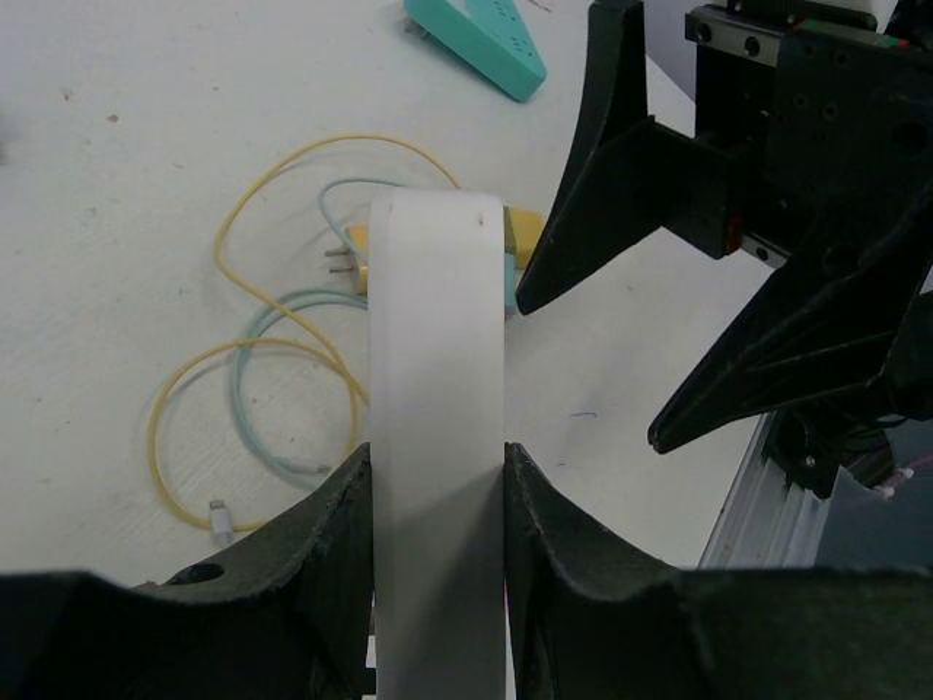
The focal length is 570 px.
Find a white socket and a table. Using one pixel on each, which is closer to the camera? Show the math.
White socket: pixel (435, 343), depth ≈ 12.2 cm
Table: pixel (131, 175), depth ≈ 34.1 cm
Comparison: 12.2 < 34.1
Closer to the camera: white socket
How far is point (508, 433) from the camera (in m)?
0.384
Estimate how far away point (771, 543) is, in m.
0.440
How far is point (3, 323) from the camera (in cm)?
28.4
